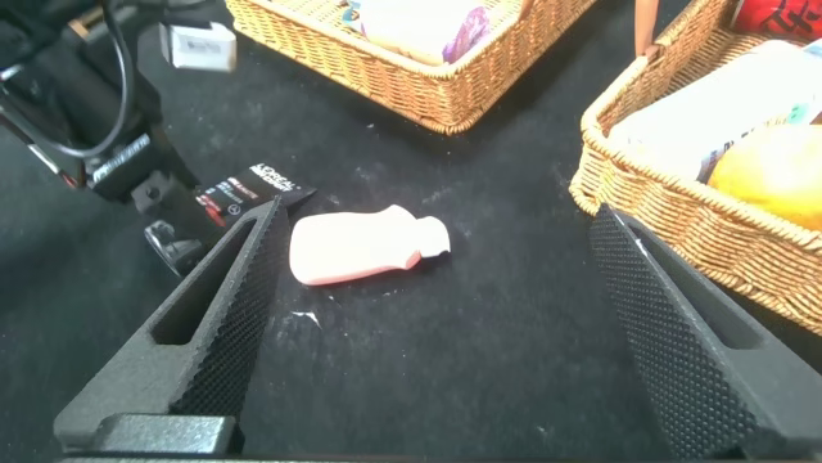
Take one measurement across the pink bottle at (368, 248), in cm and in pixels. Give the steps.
Real size ≈ 4.6 cm
Edges: (364, 214), (372, 274)
Size in the image = √((372 - 364)² + (274 - 214)²) = 61 px
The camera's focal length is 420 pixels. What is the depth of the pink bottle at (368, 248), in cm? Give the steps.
Distance = focal length · real size / size in the image = 420 · 4.6 / 61 = 31.7 cm
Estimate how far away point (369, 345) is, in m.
0.29
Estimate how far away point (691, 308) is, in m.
0.08
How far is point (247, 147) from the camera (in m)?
0.42
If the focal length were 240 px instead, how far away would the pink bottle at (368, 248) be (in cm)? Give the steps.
Distance = focal length · real size / size in the image = 240 · 4.6 / 61 = 18.1 cm
